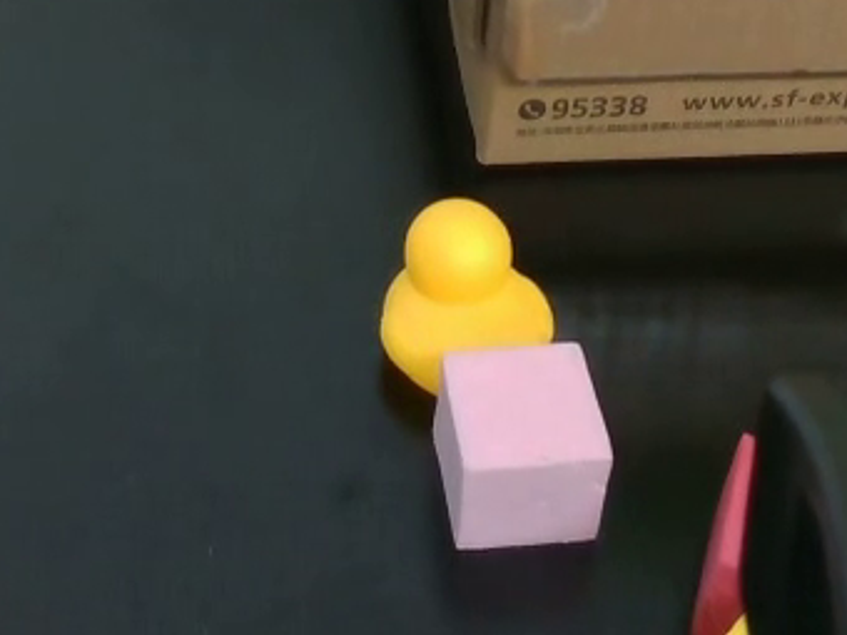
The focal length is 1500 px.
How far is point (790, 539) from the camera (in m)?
0.101
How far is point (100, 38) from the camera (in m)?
0.541
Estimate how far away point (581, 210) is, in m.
0.478
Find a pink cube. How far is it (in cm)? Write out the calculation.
Position in the image: (519, 424)
Endpoints: (514, 350), (531, 543)
Span in pixels = √((531 - 514)² + (543 - 350)²) = 194 px
Real span ≈ 4.8 cm
Distance = focal length × real span / span in pixels = 1500 × 4.8 / 194 = 37.1 cm
